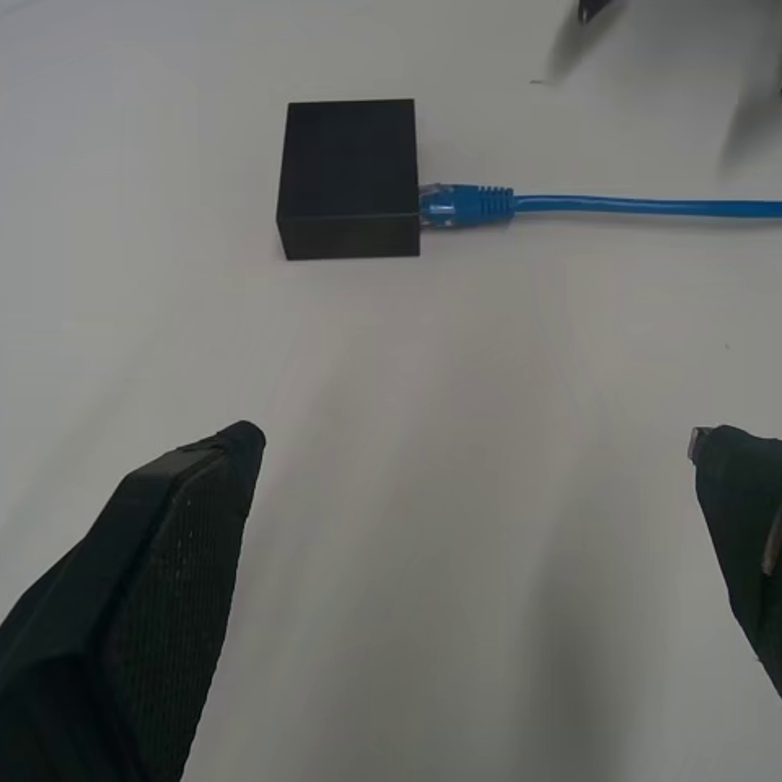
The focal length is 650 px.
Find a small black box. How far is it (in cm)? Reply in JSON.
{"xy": [347, 204], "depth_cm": 19.5}
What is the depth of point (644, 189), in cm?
22.0
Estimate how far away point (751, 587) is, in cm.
8.2
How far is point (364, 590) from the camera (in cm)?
15.9
